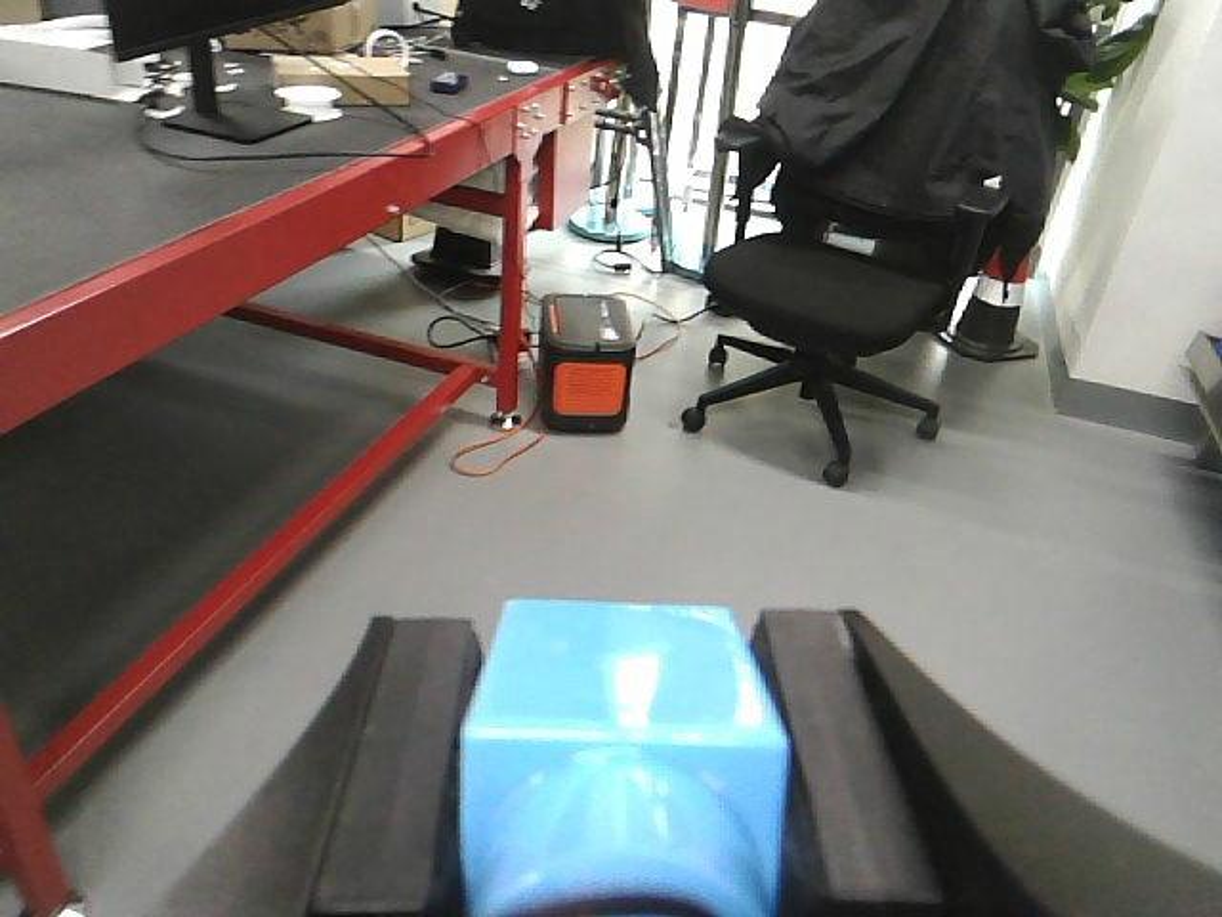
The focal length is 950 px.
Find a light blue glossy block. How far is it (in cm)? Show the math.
Position in the image: (625, 746)
Edge pixels: (461, 758), (787, 758)
Size in the image = 787 - 461 = 326 px
Physical size ~ 3.0 cm
Depth = focal length * physical size / size in the image = 950 * 3.0 / 326 = 8.7 cm
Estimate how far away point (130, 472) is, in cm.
198.6
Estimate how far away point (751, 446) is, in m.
2.265
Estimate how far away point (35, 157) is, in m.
1.339
